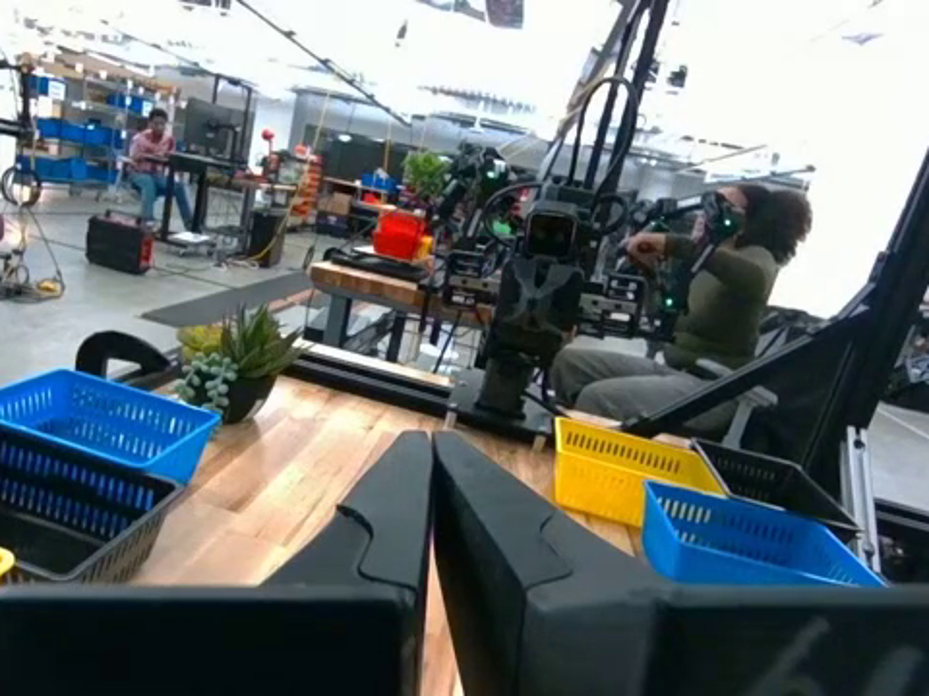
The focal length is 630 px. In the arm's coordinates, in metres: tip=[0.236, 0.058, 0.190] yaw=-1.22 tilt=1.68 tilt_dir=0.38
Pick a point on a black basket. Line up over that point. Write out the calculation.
Black basket: pixel (4, 486)
Where the gripper would land: below the image
Offset right in the image ≈ -0.240 m
Offset up in the image ≈ 0.293 m
Image right, in the arm's axes = (cos(yaw), sin(yaw)) = (cos(-1.22), sin(-1.22)) = (0.344, -0.939)
Image up, in the arm's axes = (-sin(yaw), cos(yaw)) = (0.939, 0.344)
Move = offset right × image right + offset up × image up = -0.240 × (0.344, -0.939) + 0.293 × (0.939, 0.344) = (0.193, 0.326) m
Goal = tip + move = (0.236, 0.058) + (0.193, 0.326) = (0.429, 0.384) m
Distance to move = √(0.193² + 0.326²) = 0.379 m
Already lined up (within 0.02 m)? 0.379 ≥ 0.02, so no
